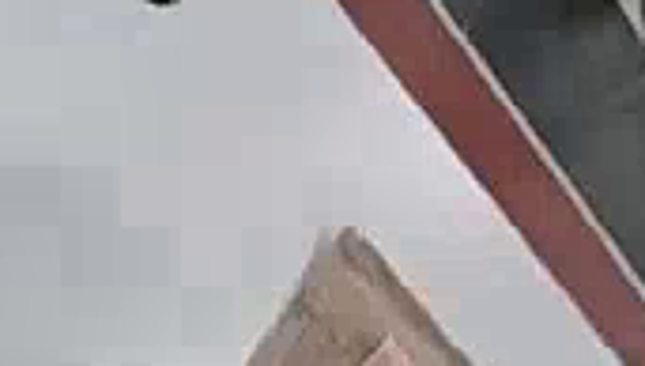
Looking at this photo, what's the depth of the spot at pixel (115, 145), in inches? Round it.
The spot at pixel (115, 145) sits about 14 in away.

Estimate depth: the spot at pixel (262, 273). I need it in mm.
372 mm from the camera.

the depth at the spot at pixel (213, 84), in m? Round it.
Approximately 0.41 m.

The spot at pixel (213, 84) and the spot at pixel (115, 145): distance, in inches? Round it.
It comes to 3 in.

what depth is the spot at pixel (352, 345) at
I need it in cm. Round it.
39 cm from the camera.

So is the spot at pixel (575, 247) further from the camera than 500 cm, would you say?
no

